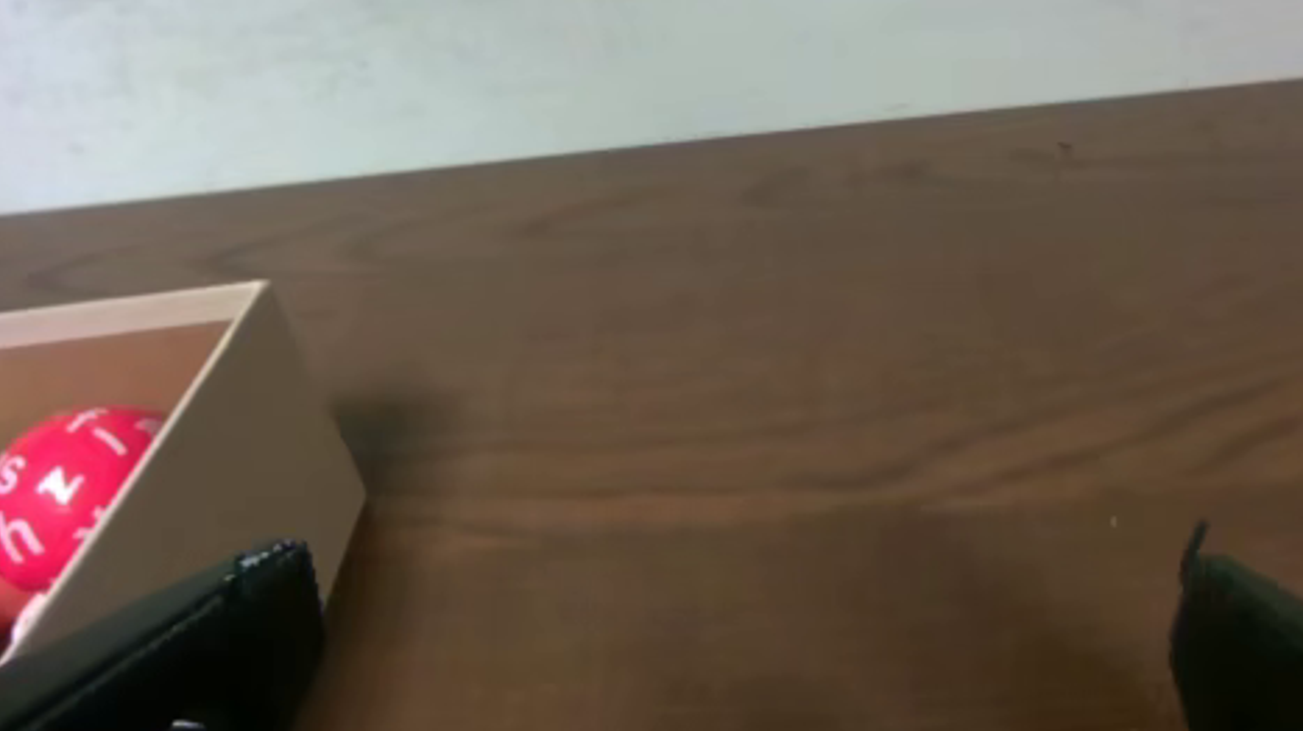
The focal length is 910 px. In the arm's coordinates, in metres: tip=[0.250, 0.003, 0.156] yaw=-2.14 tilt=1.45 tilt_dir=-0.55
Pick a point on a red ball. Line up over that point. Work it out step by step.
Red ball: at (76, 486)
Going straight down, the gripper lands: below the image
Error right in the image ≈ -0.222 m
Error up in the image ≈ 0.141 m
Image right, in the arm's axes = (cos(yaw), sin(yaw)) = (cos(-2.14), sin(-2.14)) = (-0.539, -0.842)
Image up, in the arm's axes = (-sin(yaw), cos(yaw)) = (0.842, -0.539)
Move = error right * image right + error up * image up = -0.222 * (-0.539, -0.842) + 0.141 * (0.842, -0.539) = (0.238, 0.111) m
New position = tip + move = (0.250, 0.003) + (0.238, 0.111) = (0.488, 0.114) m
Distance to move = sqrt(0.238^2 + 0.111^2) = 0.263 m
Lined up to begin with (within 0.02 m)? 0.263 >= 0.02, so no
